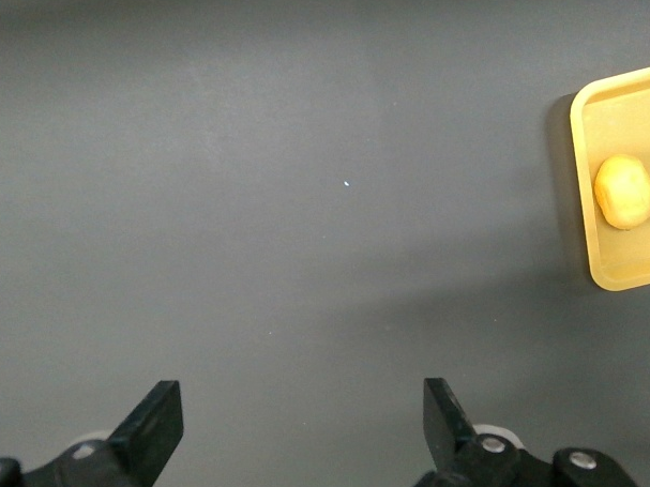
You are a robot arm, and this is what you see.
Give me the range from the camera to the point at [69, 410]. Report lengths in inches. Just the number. 23.0
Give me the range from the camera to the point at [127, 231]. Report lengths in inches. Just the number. 21.3
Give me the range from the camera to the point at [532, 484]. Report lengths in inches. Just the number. 3.8
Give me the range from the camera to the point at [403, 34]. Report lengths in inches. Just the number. 19.7
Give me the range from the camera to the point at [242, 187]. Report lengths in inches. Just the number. 20.9
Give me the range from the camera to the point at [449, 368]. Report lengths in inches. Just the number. 22.5
